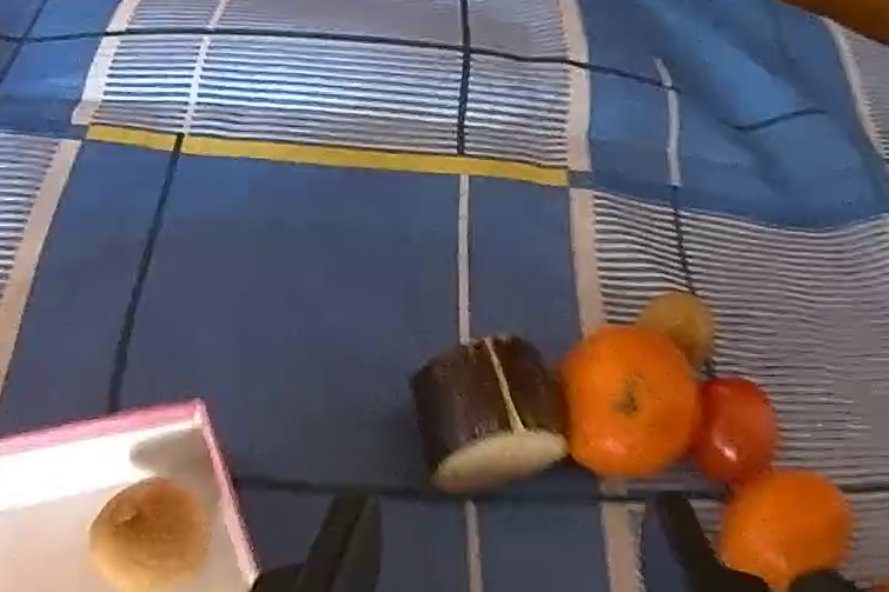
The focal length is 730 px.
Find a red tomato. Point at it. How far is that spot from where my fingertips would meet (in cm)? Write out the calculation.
Where the fingertips would meet: pixel (505, 505), depth: about 13.1 cm
Red tomato: pixel (738, 430), depth: about 18.5 cm
Ahead = object depth - fingertip depth = 18.5 - 13.1 = 5.4 cm
Right of the fingertips: about 6.2 cm
Down from the fingertips: about -0.5 cm
Total distance = sqrt(ahead^2 + right^2 + down^2) = sqrt(5.4^2 + 6.2^2 + (-0.5)^2) = 8.2 cm
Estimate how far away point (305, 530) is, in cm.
16.5
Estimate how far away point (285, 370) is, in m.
0.185
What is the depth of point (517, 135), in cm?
24.1
